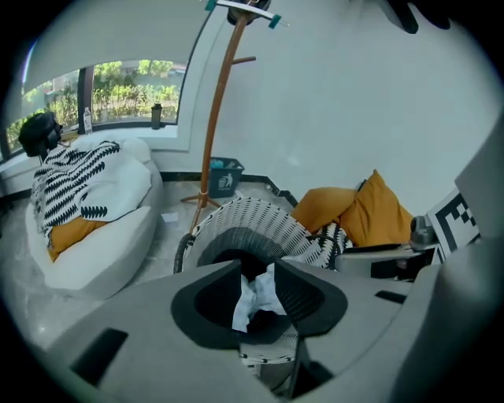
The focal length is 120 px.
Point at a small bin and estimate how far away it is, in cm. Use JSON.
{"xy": [226, 172], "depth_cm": 80.7}
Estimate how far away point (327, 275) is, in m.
0.065
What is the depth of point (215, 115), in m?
0.376
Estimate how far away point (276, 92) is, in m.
0.739
